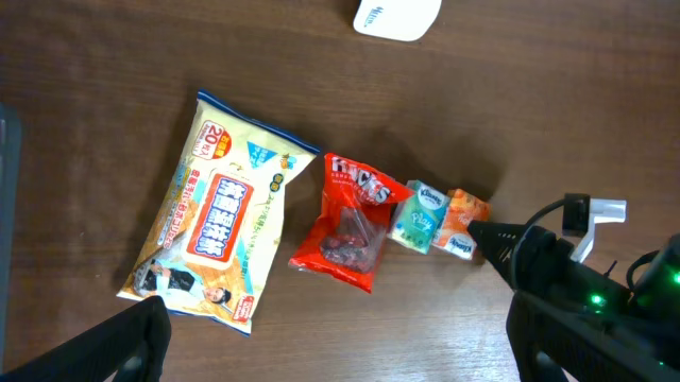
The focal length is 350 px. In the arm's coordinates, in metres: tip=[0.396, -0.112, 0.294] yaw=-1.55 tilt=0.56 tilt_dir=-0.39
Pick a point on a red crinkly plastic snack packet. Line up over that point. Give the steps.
Red crinkly plastic snack packet: at (338, 253)
Going straight down, the gripper lands at: (275, 236)
Gap right in the image: about 0.064 m
Gap up in the image: about -0.017 m
Image right, in the arm's axes = (cos(yaw), sin(yaw)) = (cos(-1.55), sin(-1.55)) = (0.021, -1.000)
Image up, in the arm's axes = (-sin(yaw), cos(yaw)) = (1.000, 0.021)
Move = gap right * image right + gap up * image up = 0.064 * (0.021, -1.000) + (-0.017) * (1.000, 0.021) = (-0.016, -0.064) m
Target = tip + move = (0.396, -0.112) + (-0.016, -0.064) = (0.380, -0.176) m
Length of the move = sqrt((-0.016)^2 + (-0.064)^2) = 0.066 m
Lined up before moving (within 0.02 m)? 0.066 >= 0.02, so no
